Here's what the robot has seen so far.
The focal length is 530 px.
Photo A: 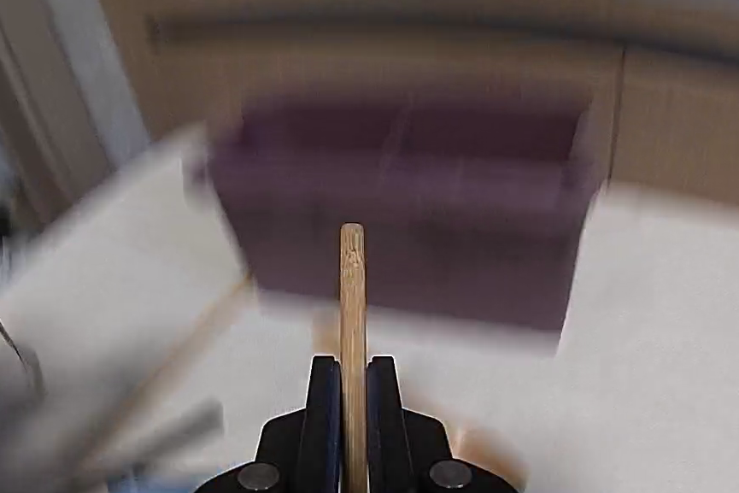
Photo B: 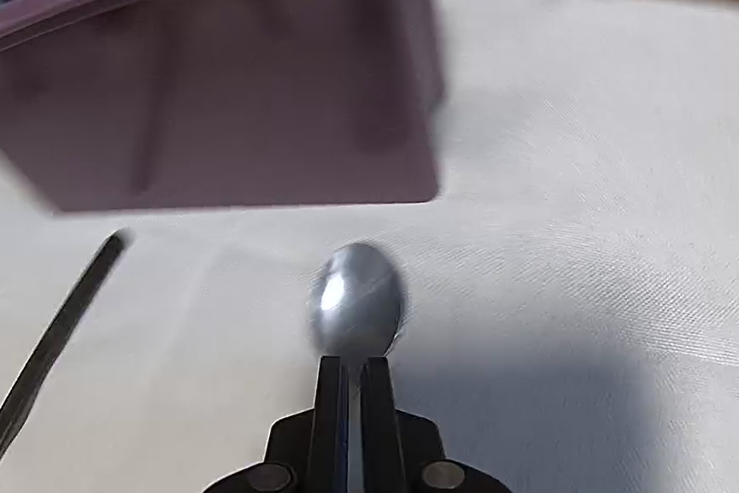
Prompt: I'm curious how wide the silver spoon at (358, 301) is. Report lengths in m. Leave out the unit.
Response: 0.026

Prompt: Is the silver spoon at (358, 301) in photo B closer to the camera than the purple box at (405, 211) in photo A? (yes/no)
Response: yes

